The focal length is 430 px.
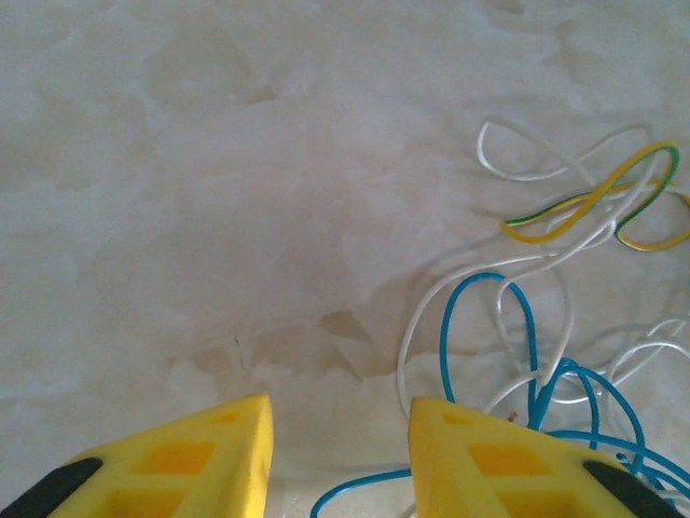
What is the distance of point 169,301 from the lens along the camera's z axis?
0.114m

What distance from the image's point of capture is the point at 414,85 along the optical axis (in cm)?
12.9

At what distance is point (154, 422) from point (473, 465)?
0.084m

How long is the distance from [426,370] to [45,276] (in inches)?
4.18

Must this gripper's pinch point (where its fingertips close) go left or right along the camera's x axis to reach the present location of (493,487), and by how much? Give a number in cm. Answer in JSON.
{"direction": "right", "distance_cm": 2.1}

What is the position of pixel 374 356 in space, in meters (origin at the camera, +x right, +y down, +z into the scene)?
(0.010, 0.027, 0.120)

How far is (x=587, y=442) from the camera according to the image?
0.122 m

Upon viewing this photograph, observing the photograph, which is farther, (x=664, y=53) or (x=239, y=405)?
(x=664, y=53)

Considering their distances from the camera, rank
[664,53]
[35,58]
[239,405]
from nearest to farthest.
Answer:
[239,405]
[35,58]
[664,53]

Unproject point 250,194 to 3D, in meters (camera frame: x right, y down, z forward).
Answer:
(-0.024, -0.019, 0.119)

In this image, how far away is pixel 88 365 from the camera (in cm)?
10.9

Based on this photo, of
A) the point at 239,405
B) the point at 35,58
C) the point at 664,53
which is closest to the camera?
the point at 239,405

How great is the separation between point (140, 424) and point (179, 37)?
108 mm

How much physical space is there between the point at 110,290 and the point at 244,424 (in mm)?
60

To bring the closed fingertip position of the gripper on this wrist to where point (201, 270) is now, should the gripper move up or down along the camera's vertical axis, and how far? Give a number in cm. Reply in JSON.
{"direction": "up", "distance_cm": 3.2}

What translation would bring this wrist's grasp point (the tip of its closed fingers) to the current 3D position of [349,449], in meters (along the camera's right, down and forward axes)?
(0.003, 0.017, 0.023)

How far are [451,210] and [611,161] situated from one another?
5.8cm

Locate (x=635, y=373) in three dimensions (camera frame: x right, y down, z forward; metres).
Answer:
(0.093, 0.035, 0.130)

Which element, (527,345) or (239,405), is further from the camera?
(527,345)

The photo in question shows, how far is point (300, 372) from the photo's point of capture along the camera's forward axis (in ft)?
0.383

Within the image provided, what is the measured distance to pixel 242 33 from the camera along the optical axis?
0.123 m

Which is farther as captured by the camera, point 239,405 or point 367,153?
point 367,153

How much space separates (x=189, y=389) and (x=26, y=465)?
4.3 centimetres

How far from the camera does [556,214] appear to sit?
0.132 metres

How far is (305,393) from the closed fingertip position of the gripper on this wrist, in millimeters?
25

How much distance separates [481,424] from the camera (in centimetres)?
7.7

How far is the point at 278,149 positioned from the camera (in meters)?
0.122
